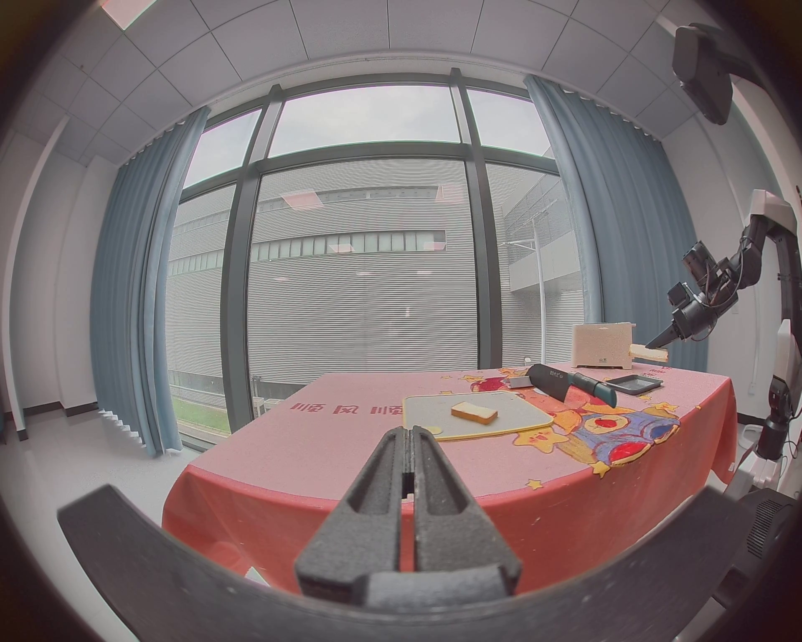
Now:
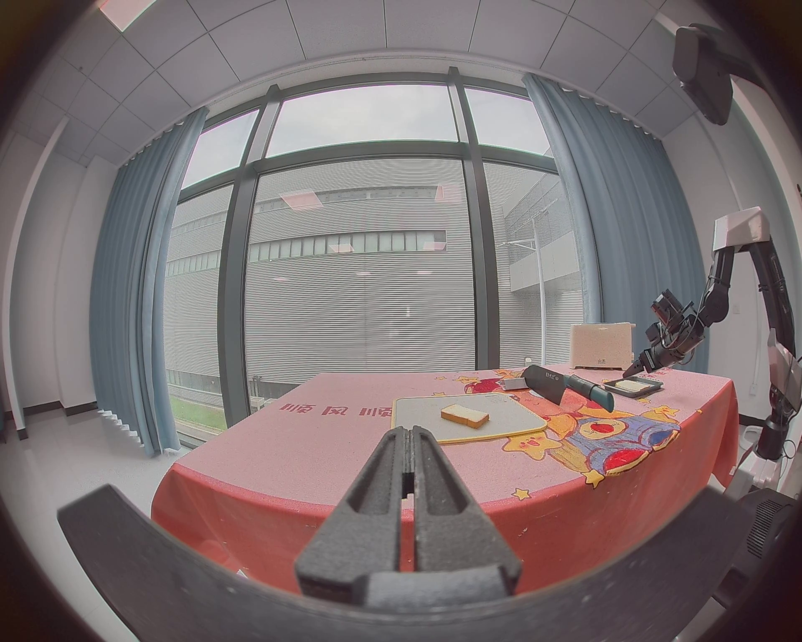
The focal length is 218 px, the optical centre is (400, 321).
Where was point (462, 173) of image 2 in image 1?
[463, 174]
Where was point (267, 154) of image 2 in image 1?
[269, 154]
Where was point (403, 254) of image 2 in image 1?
[403, 254]
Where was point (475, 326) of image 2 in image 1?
[477, 326]
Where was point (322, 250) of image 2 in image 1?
[322, 250]
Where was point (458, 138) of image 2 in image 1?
[460, 139]
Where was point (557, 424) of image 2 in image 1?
[563, 419]
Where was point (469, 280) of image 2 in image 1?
[470, 280]
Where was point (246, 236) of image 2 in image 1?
[249, 236]
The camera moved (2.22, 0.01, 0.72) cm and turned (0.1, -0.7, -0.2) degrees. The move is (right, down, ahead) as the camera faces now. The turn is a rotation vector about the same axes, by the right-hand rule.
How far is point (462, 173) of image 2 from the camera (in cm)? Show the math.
Same point in image 1: (463, 174)
Lens distortion: too large to triangulate
Estimated depth ~ 118.3 cm
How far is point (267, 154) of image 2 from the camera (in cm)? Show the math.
Same point in image 1: (269, 154)
Lens distortion: too large to triangulate
Estimated depth ~ 119.1 cm
